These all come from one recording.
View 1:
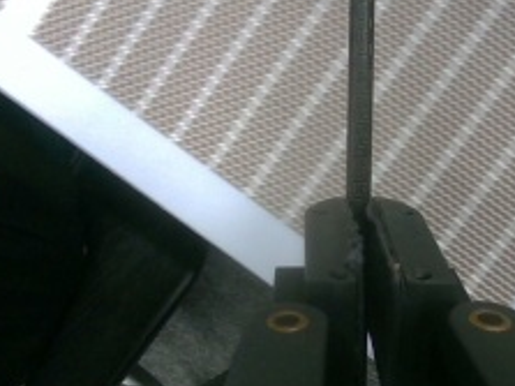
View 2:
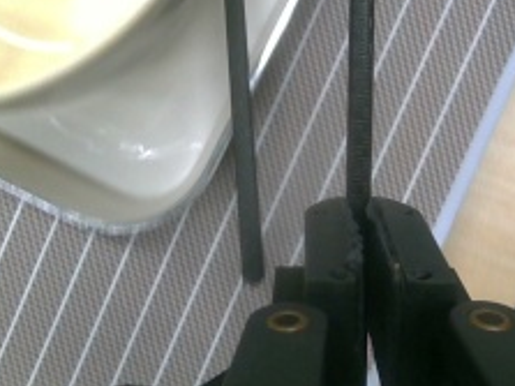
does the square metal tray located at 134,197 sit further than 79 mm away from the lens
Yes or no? Yes
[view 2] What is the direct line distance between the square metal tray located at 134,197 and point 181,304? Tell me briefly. Roughly 39 mm.
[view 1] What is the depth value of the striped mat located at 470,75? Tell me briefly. Roughly 132 mm from the viewpoint.
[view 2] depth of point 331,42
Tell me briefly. Roughly 166 mm from the viewpoint.
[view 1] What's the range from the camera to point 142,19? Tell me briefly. About 145 mm from the camera.
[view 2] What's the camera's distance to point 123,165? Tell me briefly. Point 123,165 sits about 171 mm away.
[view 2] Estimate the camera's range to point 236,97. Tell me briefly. Approximately 160 mm.
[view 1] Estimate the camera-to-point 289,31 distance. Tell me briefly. It's roughly 139 mm from the lens.
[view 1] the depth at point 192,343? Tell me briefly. I'd estimate 800 mm.
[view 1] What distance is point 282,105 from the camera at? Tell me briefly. Around 140 mm.
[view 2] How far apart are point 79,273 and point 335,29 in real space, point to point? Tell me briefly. It's about 118 mm.
